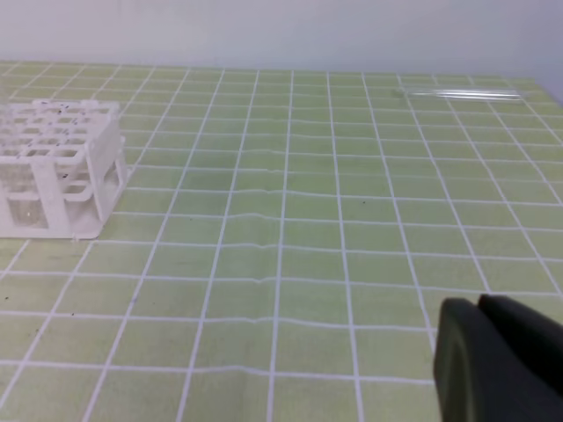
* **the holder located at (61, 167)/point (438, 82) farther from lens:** point (438, 82)
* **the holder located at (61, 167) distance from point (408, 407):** 10.7in
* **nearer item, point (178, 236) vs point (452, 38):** point (178, 236)
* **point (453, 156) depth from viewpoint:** 20.9in
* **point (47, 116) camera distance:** 16.8in
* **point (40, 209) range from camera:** 15.3in
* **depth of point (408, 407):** 11.2in
